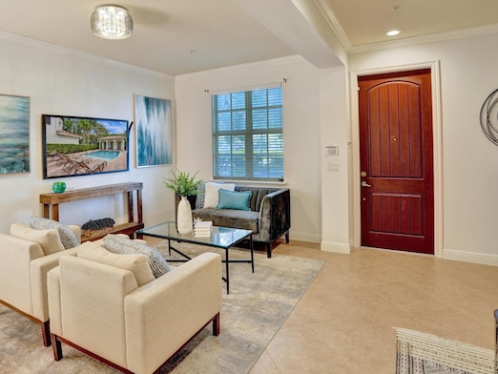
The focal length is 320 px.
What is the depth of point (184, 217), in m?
3.50
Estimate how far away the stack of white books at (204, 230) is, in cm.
332.0
